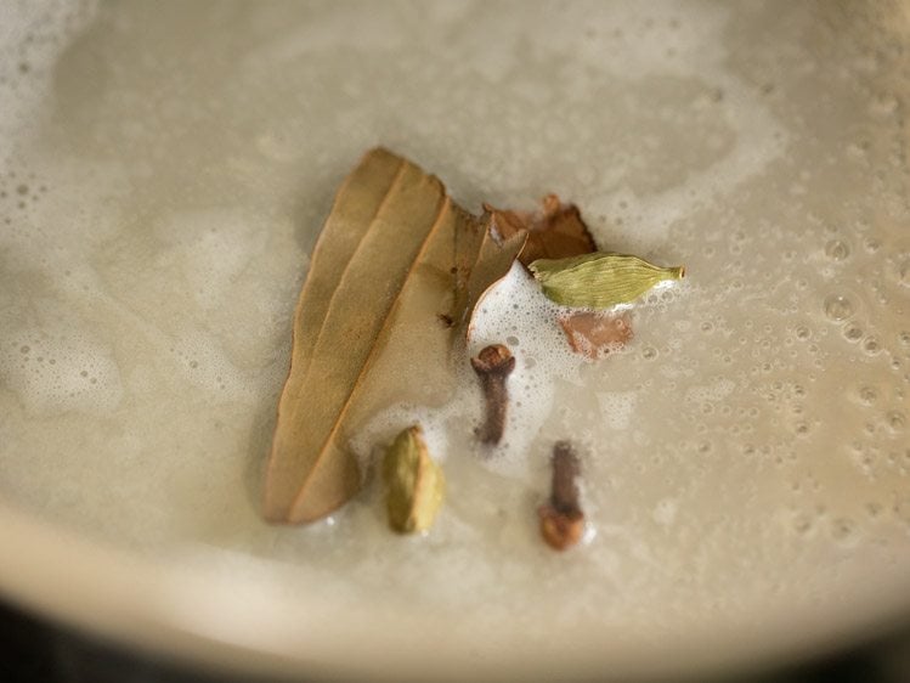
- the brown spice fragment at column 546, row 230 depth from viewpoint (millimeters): 205
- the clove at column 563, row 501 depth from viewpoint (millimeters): 189
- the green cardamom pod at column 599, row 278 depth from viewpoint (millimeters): 194
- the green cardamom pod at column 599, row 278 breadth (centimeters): 0.7
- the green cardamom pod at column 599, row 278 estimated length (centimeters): 2.0
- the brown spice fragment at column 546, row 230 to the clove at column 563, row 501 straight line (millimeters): 40
